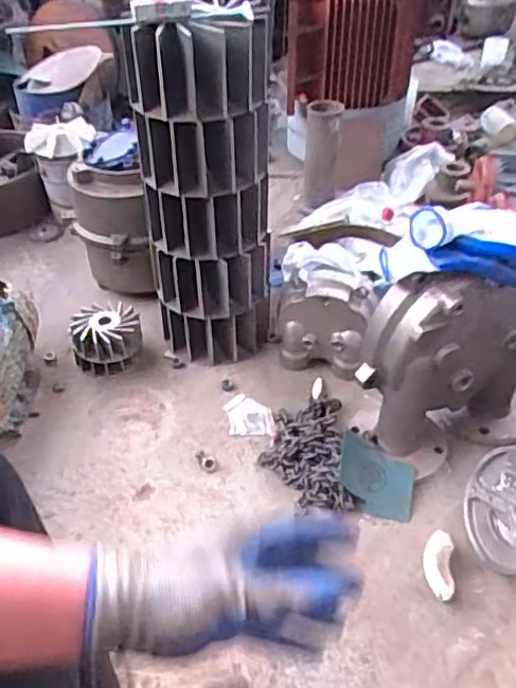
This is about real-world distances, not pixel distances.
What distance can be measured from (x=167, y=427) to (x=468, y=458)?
531 mm

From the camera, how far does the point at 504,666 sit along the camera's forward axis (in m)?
0.870

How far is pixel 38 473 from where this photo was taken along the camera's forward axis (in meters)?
1.087

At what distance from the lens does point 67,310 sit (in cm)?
140.7

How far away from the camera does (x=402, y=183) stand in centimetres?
184.0

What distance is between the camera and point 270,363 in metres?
1.279

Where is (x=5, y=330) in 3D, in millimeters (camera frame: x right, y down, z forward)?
(-451, -24, 1100)

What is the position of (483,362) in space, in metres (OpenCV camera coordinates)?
(0.357, 0.030, 1.046)

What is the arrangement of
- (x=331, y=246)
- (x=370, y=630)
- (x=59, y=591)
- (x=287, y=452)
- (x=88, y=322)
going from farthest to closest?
(x=331, y=246) > (x=88, y=322) > (x=287, y=452) > (x=370, y=630) > (x=59, y=591)

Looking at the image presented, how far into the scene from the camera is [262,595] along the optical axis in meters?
0.394

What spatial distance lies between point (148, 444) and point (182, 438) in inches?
2.45

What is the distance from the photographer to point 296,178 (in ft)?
6.070

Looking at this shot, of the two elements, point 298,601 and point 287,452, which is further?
point 287,452

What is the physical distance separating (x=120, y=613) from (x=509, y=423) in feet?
3.116

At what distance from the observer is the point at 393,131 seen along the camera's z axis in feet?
6.050

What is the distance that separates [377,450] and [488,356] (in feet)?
0.777

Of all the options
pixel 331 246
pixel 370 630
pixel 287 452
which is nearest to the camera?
pixel 370 630

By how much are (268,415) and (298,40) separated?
3.694ft

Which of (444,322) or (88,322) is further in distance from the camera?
(88,322)

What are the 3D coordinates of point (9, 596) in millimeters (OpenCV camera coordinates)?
(-151, 154, 372)

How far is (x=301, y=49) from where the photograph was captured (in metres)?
1.795

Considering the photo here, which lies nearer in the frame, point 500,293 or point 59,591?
point 59,591

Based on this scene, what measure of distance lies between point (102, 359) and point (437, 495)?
648 millimetres
